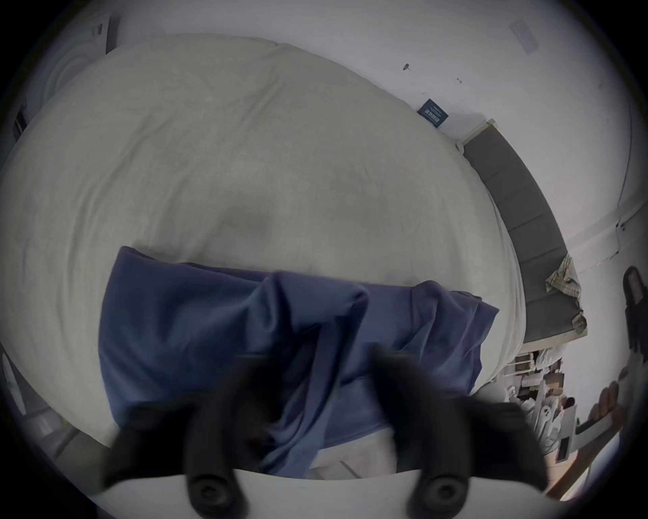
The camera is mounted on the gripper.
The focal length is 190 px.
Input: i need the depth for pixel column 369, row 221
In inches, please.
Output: 9.5
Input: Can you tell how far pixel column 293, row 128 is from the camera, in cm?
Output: 23.5
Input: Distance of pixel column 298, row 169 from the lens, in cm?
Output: 21.4
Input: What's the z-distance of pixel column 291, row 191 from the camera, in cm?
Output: 20.0
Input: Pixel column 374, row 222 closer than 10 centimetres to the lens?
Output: no
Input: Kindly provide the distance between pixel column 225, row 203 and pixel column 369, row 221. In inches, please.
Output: 6.7
